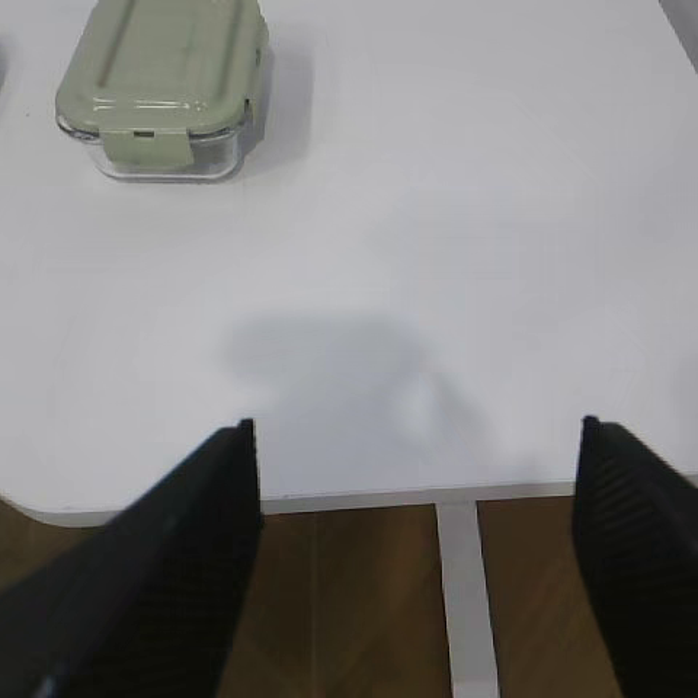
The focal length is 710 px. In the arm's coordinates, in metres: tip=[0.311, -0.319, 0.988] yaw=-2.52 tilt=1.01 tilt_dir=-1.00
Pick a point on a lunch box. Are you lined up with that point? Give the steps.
Lunch box: pixel (166, 89)
Spot straight below the gripper: (367, 655)
Error right in the image: about -0.114 m
Error up in the image: about 0.270 m
Image right, in the arm's axes = (cos(yaw), sin(yaw)) = (cos(-2.52), sin(-2.52)) = (-0.813, -0.582)
Image up, in the arm's axes = (-sin(yaw), cos(yaw)) = (0.582, -0.813)
Move = error right * image right + error up * image up = -0.114 * (-0.813, -0.582) + 0.270 * (0.582, -0.813) = (0.250, -0.153) m
New position = tip + move = (0.311, -0.319) + (0.250, -0.153) = (0.561, -0.472) m
Length of the move = sqrt(0.250^2 + (-0.153)^2) = 0.293 m
Lined up (within 0.02 m)? 0.293 >= 0.02, so no
